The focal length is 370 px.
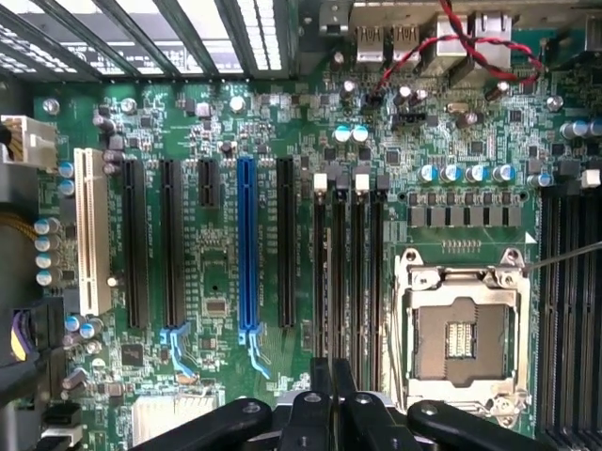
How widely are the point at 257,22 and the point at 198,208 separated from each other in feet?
0.327

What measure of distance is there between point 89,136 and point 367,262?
16.5 centimetres

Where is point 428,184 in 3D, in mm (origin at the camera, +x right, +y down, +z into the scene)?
(69, -24, 199)

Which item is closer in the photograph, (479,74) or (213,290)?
(479,74)

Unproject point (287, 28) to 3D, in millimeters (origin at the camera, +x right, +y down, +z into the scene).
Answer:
(-5, -79, 143)

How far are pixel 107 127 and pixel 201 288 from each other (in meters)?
0.099

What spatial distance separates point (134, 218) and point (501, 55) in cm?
19.7

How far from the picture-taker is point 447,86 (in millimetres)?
197

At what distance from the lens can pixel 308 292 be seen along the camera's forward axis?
202 millimetres

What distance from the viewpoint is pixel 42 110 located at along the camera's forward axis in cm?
19.7

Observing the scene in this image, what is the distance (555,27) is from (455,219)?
0.342ft

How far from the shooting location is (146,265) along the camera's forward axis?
0.659ft

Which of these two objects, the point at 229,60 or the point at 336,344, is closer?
the point at 229,60

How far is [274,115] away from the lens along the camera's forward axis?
0.650 feet

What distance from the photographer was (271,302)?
0.204 meters

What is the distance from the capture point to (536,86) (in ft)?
0.645

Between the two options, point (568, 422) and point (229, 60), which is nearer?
point (229, 60)

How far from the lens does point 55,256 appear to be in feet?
0.649

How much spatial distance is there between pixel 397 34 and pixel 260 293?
0.492 feet

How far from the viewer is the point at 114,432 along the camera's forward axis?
0.208m

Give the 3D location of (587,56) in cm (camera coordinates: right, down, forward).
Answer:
(14.2, -8.6, 18.1)
